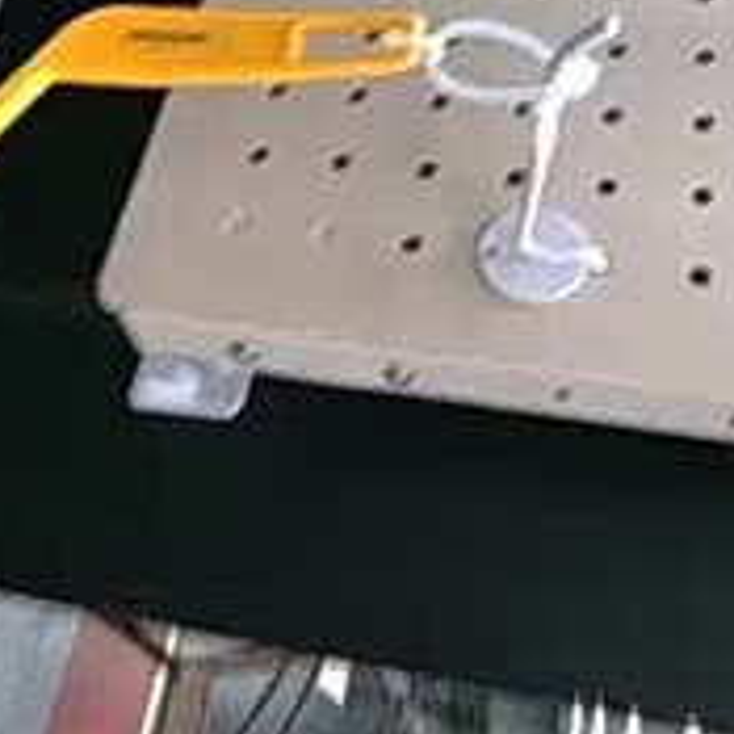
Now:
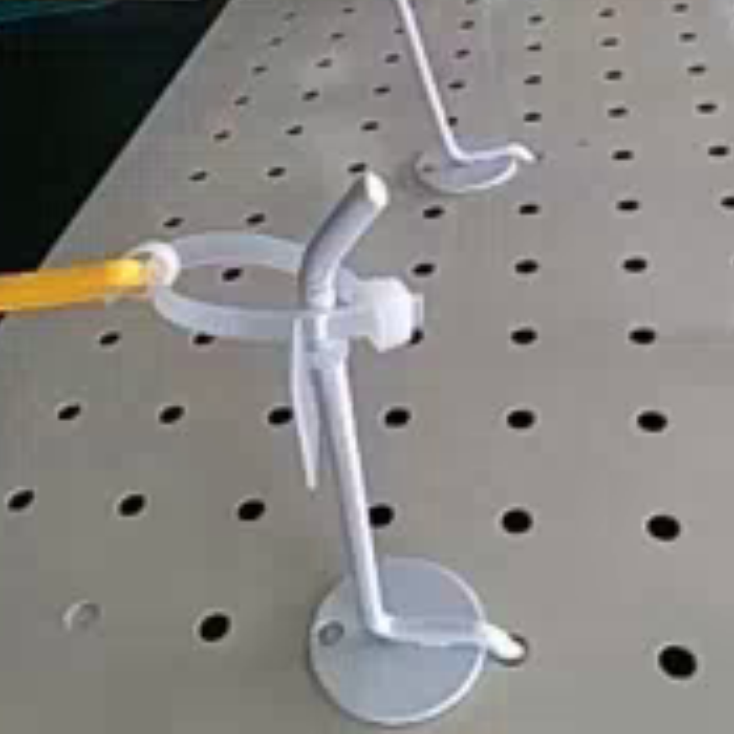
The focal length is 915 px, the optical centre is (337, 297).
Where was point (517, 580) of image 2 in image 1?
[606, 225]
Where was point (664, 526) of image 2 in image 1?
[703, 195]
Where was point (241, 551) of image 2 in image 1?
[423, 197]
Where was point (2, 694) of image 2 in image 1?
[281, 278]
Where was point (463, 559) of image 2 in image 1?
[573, 210]
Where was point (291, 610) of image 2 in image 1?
[462, 236]
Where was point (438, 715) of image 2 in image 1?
[560, 299]
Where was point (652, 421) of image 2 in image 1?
[702, 124]
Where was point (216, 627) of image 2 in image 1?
[412, 244]
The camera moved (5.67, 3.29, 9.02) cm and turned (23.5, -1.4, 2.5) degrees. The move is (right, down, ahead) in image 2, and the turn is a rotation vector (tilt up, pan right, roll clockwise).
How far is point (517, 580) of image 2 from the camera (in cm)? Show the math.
Same point in image 1: (606, 225)
Lens distortion: small
With the camera's turn undone = (606, 225) rotated by (-23.5, 1.4, -2.5) degrees = (650, 600)
Shift in x = 650 - 517 = 133 px
Pixels from centre = 650 - 337 = 313 px
Depth = (focal length * move right - pixels from centre * move ahead) / shift = (915 * 5.67 - 313 * 9.02) / 133 = (5188.05 - 2823.26) / 133 = 2364.79 / 133 = 17.8 cm
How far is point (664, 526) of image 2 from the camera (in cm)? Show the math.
Same point in image 1: (703, 195)
Lens distortion: small
With the camera's turn undone = (703, 195) rotated by (-23.5, 1.4, -2.5) degrees = (747, 562)
Shift in x = 747 - 664 = 83 px
Pixels from centre = 747 - 337 = 410 px
Depth = (focal length * move right - pixels from centre * move ahead) / shift = (915 * 5.67 - 410 * 9.02) / 83 = (5188.05 - 3698.2) / 83 = 1489.85 / 83 = 17.9 cm
